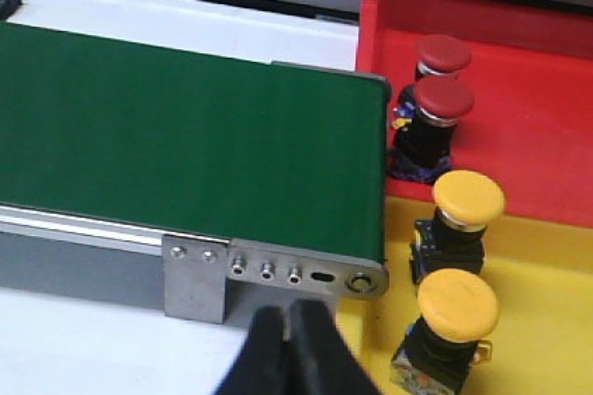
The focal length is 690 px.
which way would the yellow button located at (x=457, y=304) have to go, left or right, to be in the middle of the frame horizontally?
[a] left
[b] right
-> a
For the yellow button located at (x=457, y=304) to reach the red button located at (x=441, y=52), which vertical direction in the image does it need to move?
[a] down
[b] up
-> b
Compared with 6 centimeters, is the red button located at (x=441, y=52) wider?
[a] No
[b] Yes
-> a
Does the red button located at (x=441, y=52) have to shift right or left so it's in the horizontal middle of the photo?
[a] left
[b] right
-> a
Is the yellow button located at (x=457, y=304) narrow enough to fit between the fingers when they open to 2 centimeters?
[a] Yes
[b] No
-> b
